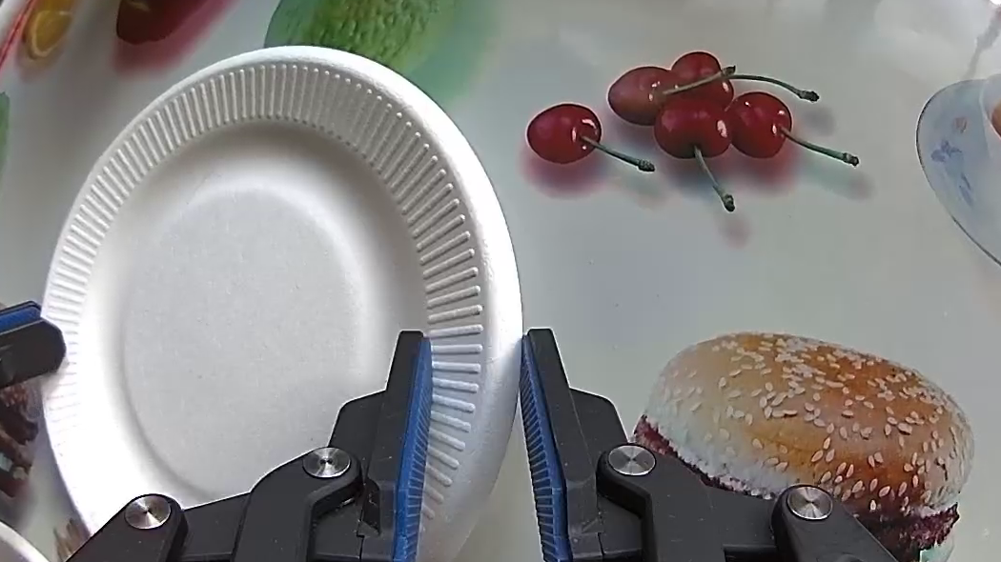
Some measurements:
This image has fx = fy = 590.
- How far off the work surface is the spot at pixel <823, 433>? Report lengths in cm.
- roughly 0.0 cm
